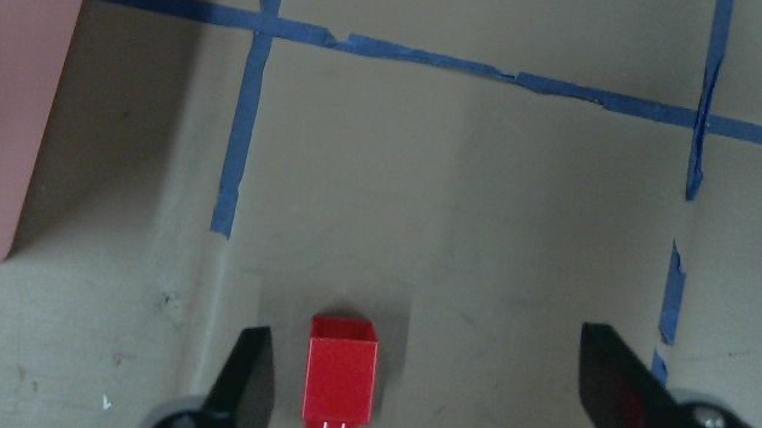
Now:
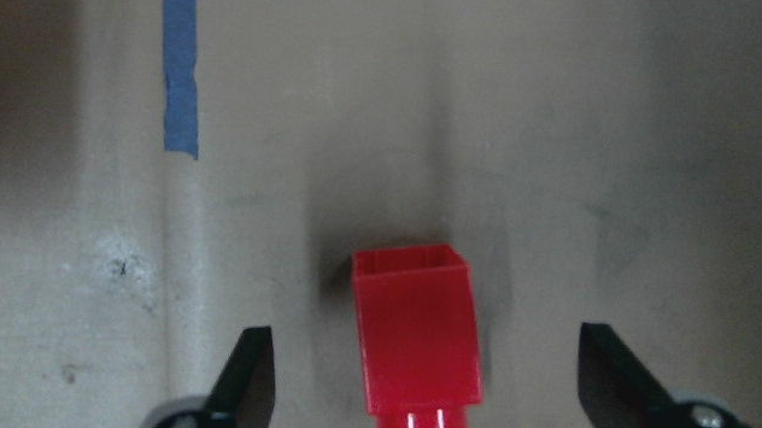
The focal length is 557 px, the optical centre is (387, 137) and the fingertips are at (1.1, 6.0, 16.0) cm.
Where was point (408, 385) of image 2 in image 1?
[328, 405]
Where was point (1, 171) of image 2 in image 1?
[107, 226]
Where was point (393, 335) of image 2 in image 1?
[325, 373]
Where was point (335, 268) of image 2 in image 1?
[298, 324]
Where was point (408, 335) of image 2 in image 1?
[334, 377]
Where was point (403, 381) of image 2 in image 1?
[325, 402]
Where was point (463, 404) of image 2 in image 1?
[358, 424]
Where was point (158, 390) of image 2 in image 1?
[171, 380]
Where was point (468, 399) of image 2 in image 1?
[361, 421]
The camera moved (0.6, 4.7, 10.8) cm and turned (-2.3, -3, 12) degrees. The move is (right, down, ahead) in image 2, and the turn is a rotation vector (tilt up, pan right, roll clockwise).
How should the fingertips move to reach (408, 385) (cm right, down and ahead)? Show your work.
In image 1: (328, 405)
Lens distortion: small
With the camera's turn undone = (328, 405) rotated by (2.3, 3, -12) degrees = (411, 381)
Parallax in y = 381 - 385 = -4 px, too small to triangulate
Estimated depth ≈ 14.6 cm
Right of the camera = (x - centre x) × depth / focal length = (408 - 387) × 14.6 / 557 = 0.6 cm
Down from the camera = (y - centre y) × depth / focal length = (385 - 137) × 14.6 / 557 = 6.5 cm
From the fingertips = (right, down, depth) - fingertips = (0.6, 6.5, 14.6) - (1.1, 6.0, 16.0) = (-0.5, 0.5, -1.4) cm
Between the fingers? yes
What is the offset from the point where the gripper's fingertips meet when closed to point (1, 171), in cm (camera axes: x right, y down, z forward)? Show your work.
In image 1: (107, 226)
Lens distortion: small
With the camera's turn undone = (107, 226) rotated by (2.3, 3, -12) degrees = (166, 253)
Parallax in x = 166 - 1 = 165 px
Pixels from centre = 166 - 387 = -221 px
Depth = (focal length × move right - pixels from centre × move ahead) / parallax = (557 × 0.6 - (-221) × 10.8) / 165 = (334.2 - (-2386.8)) / 165 = 2721 / 165 = 16.5 cm
Right of the camera = (x - centre x) × depth / focal length = (1 - 387) × 16.5 / 557 = -11.4 cm
Down from the camera = (y - centre y) × depth / focal length = (171 - 137) × 16.5 / 557 = 1.0 cm
From the fingertips = (right, down, depth) - fingertips = (-11.4, 1.0, 16.5) - (1.1, 6.0, 16.0) = (-12.5, -5.0, 0.5) cm
Between the fingers? no
